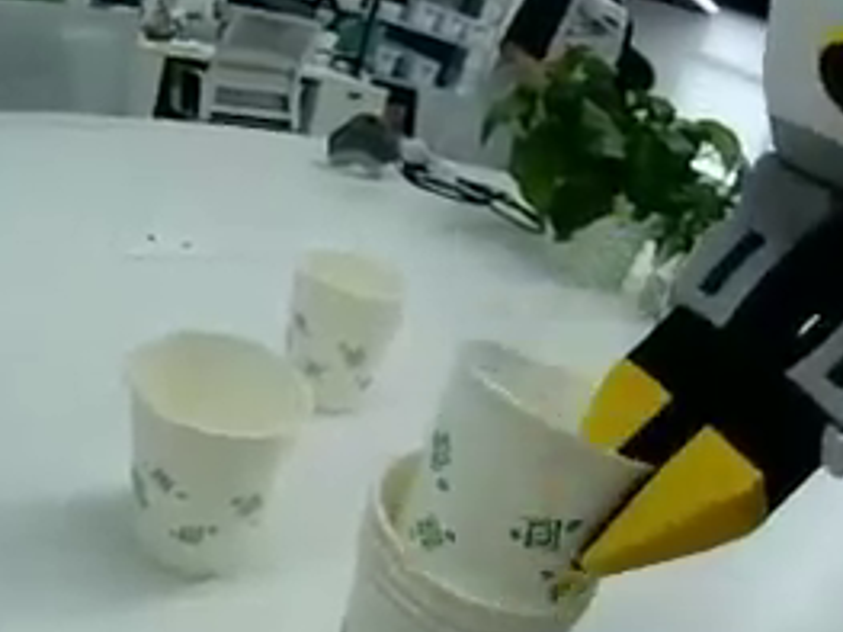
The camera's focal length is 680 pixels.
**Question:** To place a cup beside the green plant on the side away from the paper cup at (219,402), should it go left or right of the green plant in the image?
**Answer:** right

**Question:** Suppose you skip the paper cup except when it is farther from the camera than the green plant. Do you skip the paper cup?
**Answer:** yes

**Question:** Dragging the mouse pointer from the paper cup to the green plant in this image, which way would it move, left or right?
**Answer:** right

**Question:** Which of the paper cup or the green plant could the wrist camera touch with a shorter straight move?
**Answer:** the paper cup

